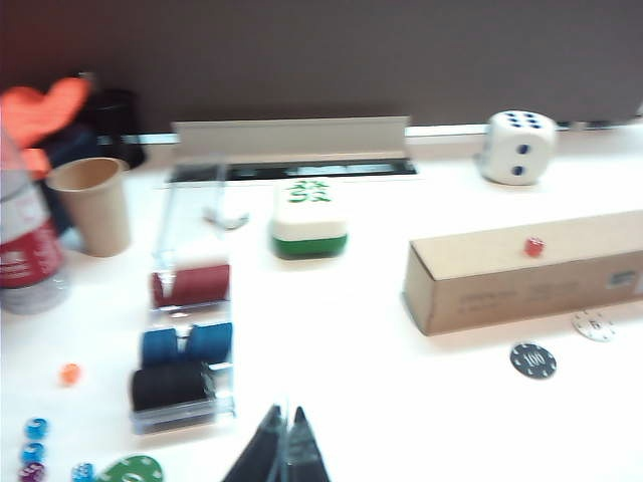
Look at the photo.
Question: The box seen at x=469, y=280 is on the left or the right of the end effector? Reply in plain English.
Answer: With respect to the fingers, the box seen at x=469, y=280 is located on the right.

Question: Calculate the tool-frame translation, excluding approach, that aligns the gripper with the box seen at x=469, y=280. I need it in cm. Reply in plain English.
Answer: The alignment correction needed for the box seen at x=469, y=280 in the tool frame is 12.7 cm right and 14.1 cm down.

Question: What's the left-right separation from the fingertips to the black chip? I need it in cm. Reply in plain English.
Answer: The horizontal offset in the image from the tool tip to the black chip is 18.4 cm right.

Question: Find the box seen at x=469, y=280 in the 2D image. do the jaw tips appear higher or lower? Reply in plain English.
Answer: The jaw tips are lower in the 2D image.

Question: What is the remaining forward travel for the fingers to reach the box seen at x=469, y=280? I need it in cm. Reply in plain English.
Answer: The forward distance from the fingertips along the gripper's axis to the box seen at x=469, y=280 is 26.6 cm.

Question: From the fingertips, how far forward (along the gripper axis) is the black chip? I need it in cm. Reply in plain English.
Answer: The remaining forward travel before the fingers are even with the black chip is 23.7 cm.

